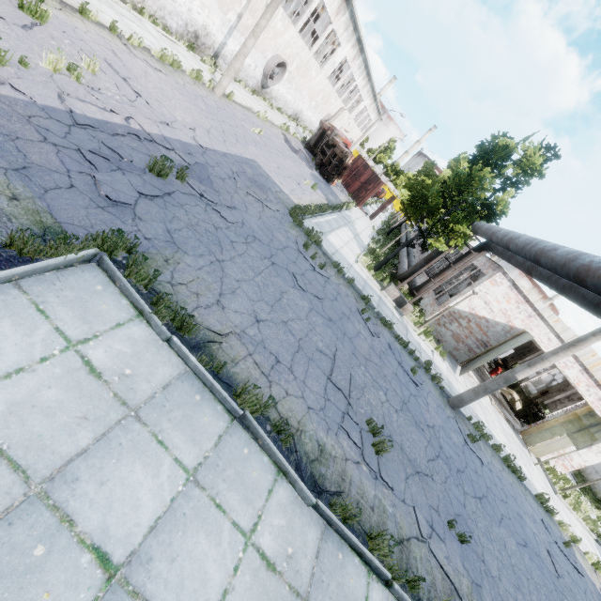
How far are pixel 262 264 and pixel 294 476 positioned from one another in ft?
16.6

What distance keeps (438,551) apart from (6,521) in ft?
22.4

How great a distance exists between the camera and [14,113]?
4891 mm

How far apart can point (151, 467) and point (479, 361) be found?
17.2m

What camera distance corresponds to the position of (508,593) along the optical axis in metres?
6.75

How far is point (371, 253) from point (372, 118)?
48.7 metres

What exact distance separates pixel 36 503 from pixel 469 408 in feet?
50.4

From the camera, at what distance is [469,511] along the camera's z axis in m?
7.76

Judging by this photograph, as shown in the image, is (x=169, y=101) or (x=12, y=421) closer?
(x=12, y=421)

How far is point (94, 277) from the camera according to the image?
13.5 ft

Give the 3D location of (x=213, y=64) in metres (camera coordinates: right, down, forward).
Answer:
(-5.55, -15.09, 19.20)

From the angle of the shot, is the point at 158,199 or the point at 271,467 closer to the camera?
the point at 271,467

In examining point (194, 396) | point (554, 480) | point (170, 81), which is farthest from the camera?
point (554, 480)

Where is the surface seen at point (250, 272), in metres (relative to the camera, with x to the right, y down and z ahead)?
(-1.20, -0.66, 7.17)

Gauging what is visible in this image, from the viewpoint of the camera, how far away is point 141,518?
9.52ft

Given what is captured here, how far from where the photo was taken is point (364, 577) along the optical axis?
4297 mm

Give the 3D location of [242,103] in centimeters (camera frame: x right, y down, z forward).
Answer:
(-362, -1233, 1883)

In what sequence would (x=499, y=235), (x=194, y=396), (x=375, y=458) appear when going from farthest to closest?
(x=499, y=235) > (x=375, y=458) > (x=194, y=396)

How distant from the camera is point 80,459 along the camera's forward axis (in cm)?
284

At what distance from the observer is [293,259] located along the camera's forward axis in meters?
9.58

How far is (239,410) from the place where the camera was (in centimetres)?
432

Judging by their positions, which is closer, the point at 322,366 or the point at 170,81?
the point at 322,366

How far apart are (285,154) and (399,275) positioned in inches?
417
